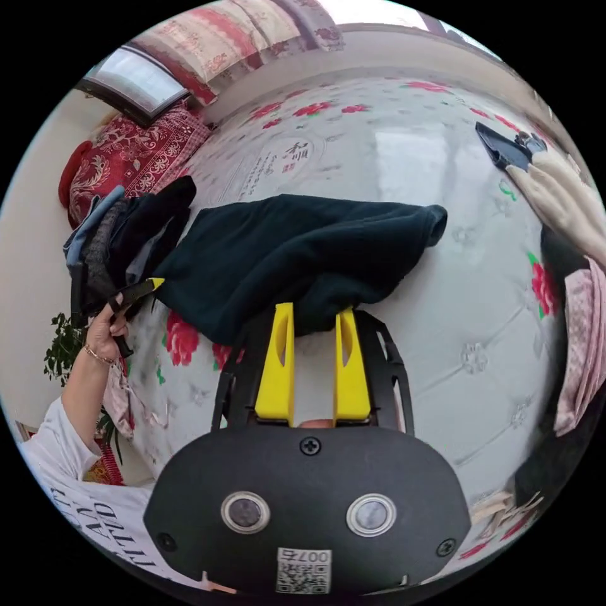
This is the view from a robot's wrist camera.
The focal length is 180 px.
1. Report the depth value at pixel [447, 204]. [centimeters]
Depth: 22.6 cm.
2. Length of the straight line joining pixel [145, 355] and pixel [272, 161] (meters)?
Around 0.799 m.
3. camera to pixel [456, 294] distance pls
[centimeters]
That's 20.0 cm.
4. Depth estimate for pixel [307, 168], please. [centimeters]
Roughly 37.5 cm.
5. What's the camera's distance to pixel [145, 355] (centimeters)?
About 48.3 cm from the camera.
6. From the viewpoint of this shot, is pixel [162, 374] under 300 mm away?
no
